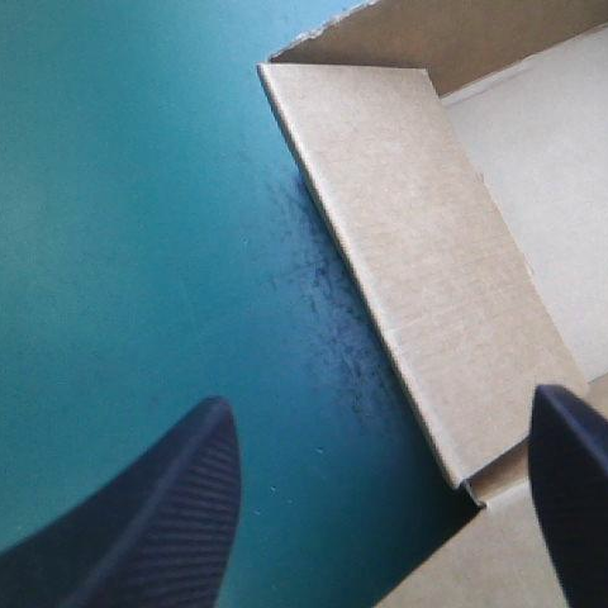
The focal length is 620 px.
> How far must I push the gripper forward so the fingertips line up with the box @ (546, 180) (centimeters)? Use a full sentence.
The gripper's remaining advance to be level with the box is 23.0 cm.
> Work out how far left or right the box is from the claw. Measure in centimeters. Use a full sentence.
Seen from the wrist camera, the box is offset from the fingertips by 9.2 cm right.
